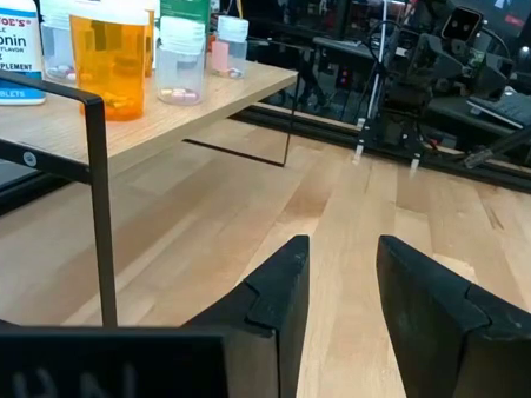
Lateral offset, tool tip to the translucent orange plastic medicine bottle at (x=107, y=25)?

Left by 5 inches

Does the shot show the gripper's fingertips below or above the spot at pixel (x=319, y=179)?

Below

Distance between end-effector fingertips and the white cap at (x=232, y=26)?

About 15 inches

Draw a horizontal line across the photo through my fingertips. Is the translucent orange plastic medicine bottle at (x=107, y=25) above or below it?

Above

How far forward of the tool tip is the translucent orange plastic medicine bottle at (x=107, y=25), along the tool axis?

About 6 inches

